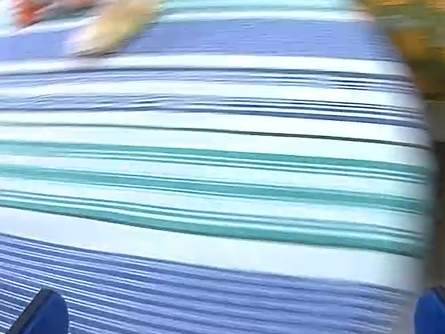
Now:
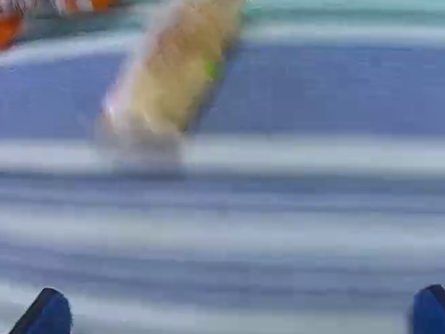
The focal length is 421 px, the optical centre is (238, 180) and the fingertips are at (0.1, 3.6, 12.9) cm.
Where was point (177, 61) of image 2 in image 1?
[111, 19]
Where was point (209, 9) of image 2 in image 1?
out of view
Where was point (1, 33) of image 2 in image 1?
[24, 16]
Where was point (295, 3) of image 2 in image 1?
[194, 4]
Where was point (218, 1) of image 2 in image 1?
out of view
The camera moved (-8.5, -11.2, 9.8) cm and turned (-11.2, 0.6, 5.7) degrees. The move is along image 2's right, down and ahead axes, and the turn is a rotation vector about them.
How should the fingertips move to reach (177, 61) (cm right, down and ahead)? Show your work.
In image 1: (111, 19)
Lens distortion: too large to triangulate
Depth ≈ 15.0 cm
Right of the camera ≈ -2.3 cm
Down from the camera ≈ -4.4 cm
Offset = (right, down, depth) − fingertips = (-2.3, -4.4, 15.0) − (0.1, 3.6, 12.9) = (-2.4, -8.0, 2.1) cm
Between the fingers? no
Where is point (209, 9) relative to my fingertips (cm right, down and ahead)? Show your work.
In image 1: out of view, so can't triangulate
Depth ≈ 15.9 cm
Right of the camera ≈ -1.1 cm
Down from the camera ≈ -6.9 cm
Offset = (right, down, depth) − fingertips = (-1.1, -6.9, 15.9) − (0.1, 3.6, 12.9) = (-1.2, -10.5, 3.0) cm
Between the fingers? no
